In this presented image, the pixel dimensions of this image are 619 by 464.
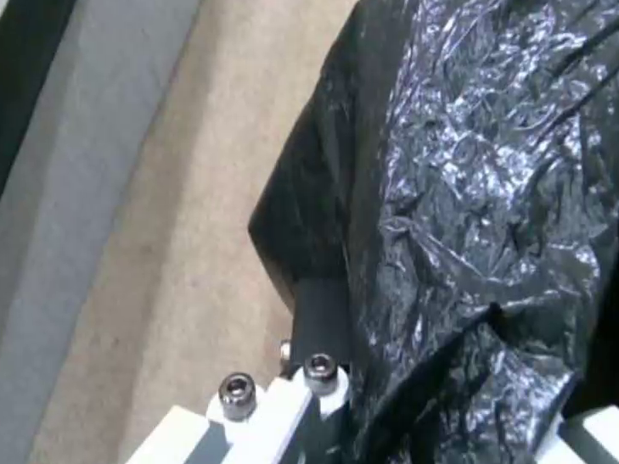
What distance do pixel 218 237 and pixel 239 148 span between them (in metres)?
0.103

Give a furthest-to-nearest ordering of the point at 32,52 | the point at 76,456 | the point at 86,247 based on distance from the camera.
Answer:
the point at 86,247
the point at 76,456
the point at 32,52

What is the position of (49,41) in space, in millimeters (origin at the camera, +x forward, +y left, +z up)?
(389, 237, 130)

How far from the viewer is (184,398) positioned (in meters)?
0.459

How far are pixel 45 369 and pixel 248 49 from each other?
16.48 inches

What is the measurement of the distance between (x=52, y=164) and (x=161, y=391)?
217mm

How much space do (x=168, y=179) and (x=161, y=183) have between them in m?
0.010

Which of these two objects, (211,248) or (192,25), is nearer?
(211,248)

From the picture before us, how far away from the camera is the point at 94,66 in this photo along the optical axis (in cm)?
48.4

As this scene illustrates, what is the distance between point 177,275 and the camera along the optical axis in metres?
0.518

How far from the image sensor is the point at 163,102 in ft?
2.053

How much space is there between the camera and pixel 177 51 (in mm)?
643

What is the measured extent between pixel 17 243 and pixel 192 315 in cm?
18.3

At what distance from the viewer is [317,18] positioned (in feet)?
2.082

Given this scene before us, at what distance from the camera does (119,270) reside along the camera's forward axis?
0.535m

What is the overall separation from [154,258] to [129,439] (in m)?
0.168

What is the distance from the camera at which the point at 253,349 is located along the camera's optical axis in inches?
18.37

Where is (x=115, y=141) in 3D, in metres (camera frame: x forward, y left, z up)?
(0.542, 0.247, 0.087)

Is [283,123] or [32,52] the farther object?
[283,123]

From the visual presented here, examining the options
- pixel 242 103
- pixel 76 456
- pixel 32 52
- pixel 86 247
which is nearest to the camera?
pixel 32 52

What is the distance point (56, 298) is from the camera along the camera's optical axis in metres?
0.480

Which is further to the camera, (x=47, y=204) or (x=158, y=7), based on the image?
(x=158, y=7)

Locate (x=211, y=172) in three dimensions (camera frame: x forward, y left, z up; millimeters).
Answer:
(567, 131, 60)
